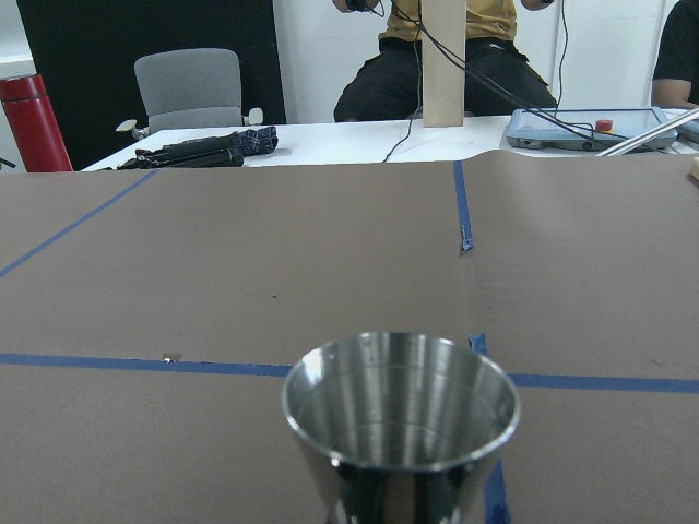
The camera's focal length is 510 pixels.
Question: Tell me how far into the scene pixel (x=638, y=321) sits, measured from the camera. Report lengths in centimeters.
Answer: ~31.9 cm

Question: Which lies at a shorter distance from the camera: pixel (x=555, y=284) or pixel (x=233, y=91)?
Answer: Pixel (x=555, y=284)

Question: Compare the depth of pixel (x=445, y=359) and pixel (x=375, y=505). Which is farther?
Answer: Pixel (x=445, y=359)

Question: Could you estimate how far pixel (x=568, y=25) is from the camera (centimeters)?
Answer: ~219.8 cm

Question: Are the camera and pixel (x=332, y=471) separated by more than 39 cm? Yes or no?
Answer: No

